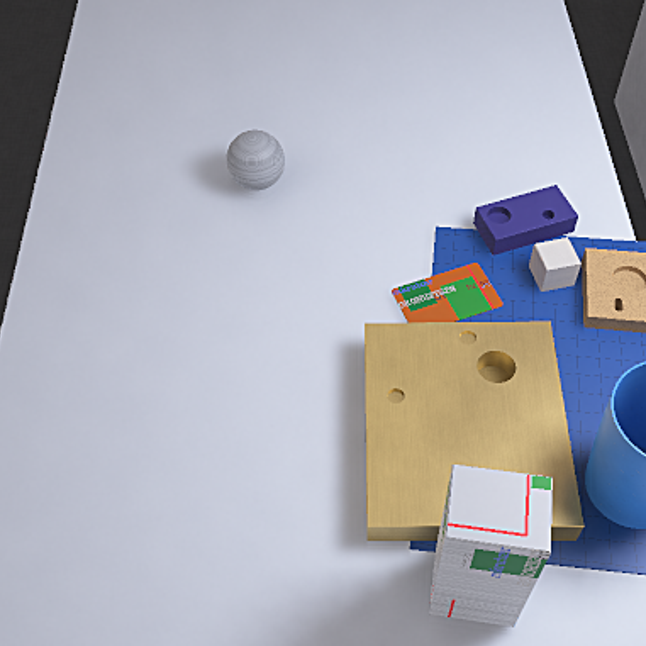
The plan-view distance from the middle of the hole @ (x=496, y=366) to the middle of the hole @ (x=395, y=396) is 9 cm.
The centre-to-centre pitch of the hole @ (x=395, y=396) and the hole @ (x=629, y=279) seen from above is 24 cm.
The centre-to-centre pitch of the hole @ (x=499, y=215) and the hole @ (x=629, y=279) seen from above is 13 cm.
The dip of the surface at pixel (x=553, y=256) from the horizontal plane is 1 deg.
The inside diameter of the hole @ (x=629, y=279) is 3 cm.
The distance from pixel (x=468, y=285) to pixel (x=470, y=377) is 12 cm.
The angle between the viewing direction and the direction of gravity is 37 deg.
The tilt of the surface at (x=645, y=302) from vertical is 89 deg.
